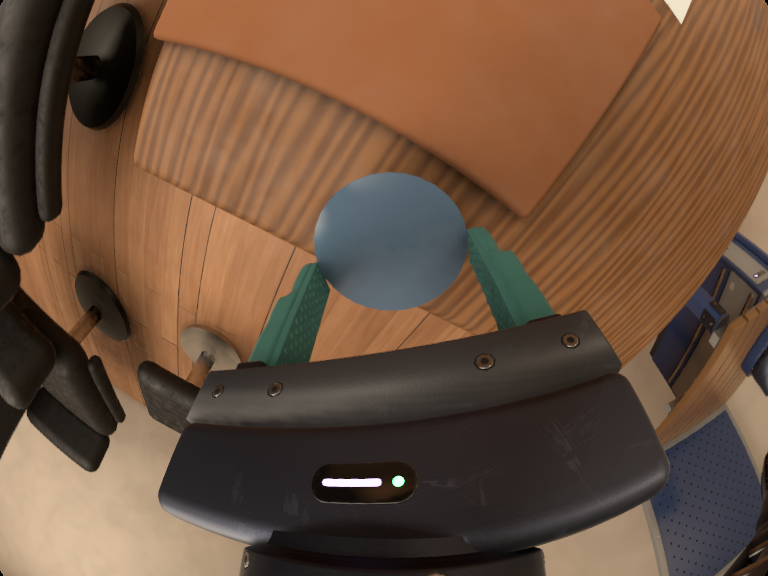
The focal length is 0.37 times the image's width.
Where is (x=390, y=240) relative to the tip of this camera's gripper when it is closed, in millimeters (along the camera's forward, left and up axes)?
(-9, 2, 9)

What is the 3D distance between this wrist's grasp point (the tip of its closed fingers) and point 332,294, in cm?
111.8

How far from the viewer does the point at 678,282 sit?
0.20 metres

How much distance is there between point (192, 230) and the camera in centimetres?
107.0

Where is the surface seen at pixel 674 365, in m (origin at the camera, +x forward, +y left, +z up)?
(0.634, -1.056, -0.282)

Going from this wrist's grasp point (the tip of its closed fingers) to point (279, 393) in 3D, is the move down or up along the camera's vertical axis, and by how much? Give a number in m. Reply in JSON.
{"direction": "down", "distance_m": 0.040}

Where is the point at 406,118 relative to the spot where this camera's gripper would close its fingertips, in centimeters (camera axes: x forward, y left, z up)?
(-1.1, -0.7, 8.0)

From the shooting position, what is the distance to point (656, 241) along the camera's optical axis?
7.17 inches

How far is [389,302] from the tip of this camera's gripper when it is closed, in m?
0.03

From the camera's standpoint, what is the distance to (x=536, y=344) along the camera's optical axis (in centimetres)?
5.7

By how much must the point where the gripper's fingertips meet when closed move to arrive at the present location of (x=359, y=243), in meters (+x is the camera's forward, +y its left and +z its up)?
(-0.007, 0.018, 0.008)

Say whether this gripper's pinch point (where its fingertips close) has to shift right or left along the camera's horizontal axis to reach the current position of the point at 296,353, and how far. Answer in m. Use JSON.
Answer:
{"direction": "left", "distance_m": 0.040}

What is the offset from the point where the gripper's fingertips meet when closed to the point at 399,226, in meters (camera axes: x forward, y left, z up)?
(-0.013, -0.002, 0.016)

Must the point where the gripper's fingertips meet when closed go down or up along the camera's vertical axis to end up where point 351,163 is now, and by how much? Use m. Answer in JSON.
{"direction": "up", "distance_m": 0.064}

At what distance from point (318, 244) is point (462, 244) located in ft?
0.24

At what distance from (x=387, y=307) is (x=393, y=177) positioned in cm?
7.5

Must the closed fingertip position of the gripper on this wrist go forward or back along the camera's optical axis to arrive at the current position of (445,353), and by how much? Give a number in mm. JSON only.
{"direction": "back", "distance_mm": 89}

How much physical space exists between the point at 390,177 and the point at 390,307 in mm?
75

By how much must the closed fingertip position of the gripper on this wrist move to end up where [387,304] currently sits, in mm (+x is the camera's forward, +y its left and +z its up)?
(14, 3, -24)

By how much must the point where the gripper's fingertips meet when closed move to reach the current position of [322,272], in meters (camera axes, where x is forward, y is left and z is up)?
(0.003, 0.039, -0.006)
